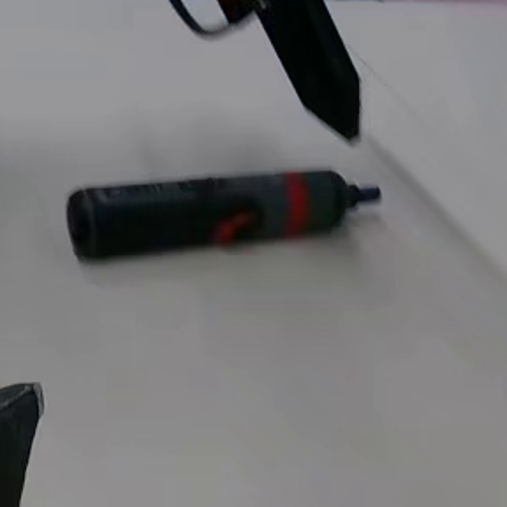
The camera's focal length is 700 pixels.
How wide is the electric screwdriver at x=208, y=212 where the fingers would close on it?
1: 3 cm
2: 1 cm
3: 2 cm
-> 1
